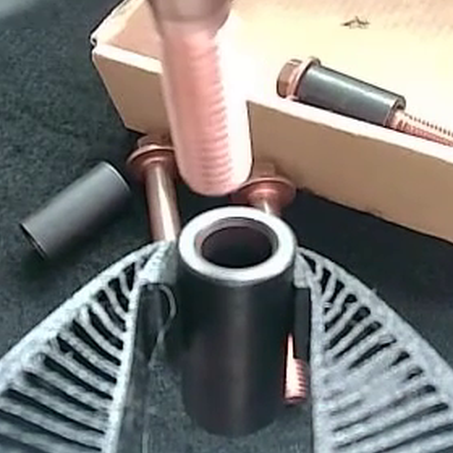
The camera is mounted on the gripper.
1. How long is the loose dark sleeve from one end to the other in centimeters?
Roughly 3.8cm
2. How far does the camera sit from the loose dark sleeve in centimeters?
Roughly 25.2cm
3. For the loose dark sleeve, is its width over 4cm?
No
